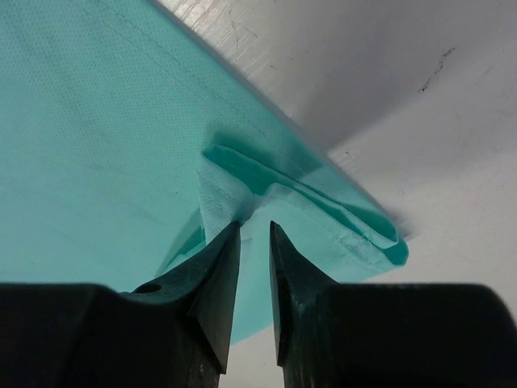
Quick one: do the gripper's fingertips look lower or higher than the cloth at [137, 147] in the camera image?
Lower
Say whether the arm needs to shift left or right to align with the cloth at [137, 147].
Left
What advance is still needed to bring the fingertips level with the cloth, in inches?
1.4 inches
